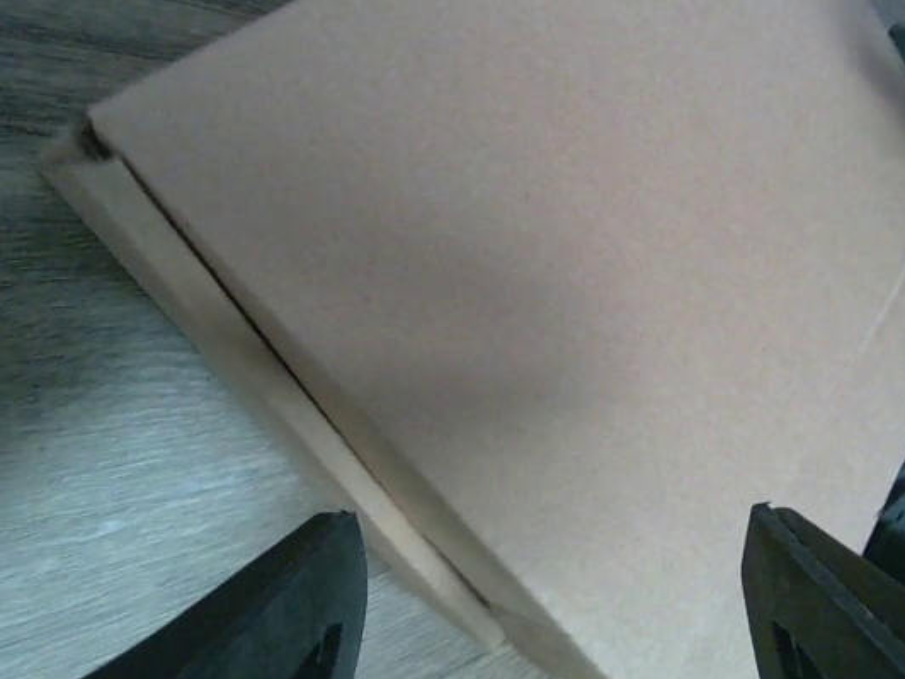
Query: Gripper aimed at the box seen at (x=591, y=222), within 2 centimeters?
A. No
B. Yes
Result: A.
